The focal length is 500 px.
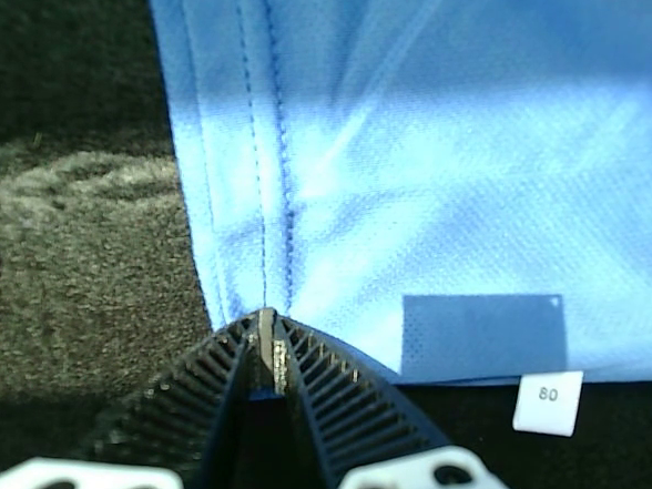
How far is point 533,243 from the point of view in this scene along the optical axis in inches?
5.18

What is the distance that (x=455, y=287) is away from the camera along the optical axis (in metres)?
0.133

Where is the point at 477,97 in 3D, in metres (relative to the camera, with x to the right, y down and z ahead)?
(0.037, -0.037, 0.126)

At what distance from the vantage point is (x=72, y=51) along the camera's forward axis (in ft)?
0.395

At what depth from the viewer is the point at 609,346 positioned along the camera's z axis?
0.134 meters

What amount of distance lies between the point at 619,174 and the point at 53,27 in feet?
0.471

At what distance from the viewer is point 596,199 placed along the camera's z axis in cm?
13.1

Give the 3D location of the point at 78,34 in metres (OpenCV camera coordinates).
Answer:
(-0.059, -0.050, 0.120)

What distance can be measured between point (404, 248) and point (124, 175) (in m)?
0.073

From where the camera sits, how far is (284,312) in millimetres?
130

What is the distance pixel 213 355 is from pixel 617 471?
124 mm

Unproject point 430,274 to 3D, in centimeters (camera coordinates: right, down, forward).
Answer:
(2.7, 0.8, 13.2)

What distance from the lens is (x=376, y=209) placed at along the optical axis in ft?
0.417

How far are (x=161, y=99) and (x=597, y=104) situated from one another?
0.108 m

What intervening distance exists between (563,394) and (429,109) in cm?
8.4

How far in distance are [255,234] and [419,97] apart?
5.3 cm

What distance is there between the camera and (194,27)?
0.387ft

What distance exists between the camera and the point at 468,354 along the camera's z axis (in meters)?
0.135
